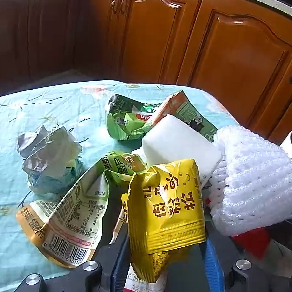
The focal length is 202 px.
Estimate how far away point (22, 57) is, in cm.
86.0
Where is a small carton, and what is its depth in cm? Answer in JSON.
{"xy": [146, 286], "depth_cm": 10.9}
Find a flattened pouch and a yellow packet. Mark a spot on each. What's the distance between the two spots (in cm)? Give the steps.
Flattened pouch: pixel (69, 217), depth ≈ 12.5 cm
Yellow packet: pixel (167, 207), depth ≈ 10.6 cm
Difference across the image ≈ 6.8 cm
Depth difference = 12.5 − 10.6 = 1.9 cm
Straight-line distance = √(difference across the image² + depth difference²) = √(6.8² + 1.9²) = 7.1 cm
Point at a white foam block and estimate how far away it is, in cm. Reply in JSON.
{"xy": [180, 146], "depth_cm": 12.5}
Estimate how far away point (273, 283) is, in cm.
6.7
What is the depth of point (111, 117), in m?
0.199
